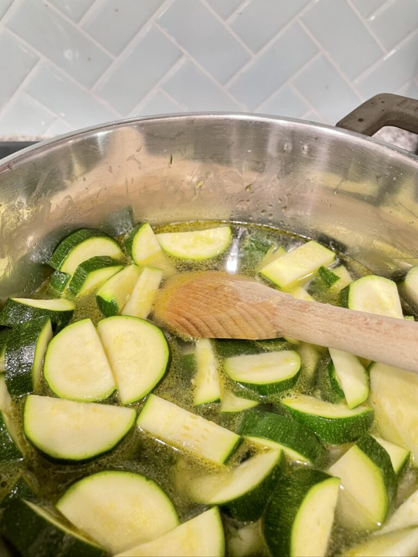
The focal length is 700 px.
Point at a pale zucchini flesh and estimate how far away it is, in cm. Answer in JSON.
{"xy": [186, 430], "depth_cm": 31.4}
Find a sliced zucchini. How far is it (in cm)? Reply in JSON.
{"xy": [74, 427], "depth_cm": 30.9}
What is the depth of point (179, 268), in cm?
40.2
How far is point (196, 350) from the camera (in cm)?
35.5
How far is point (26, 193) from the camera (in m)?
0.35
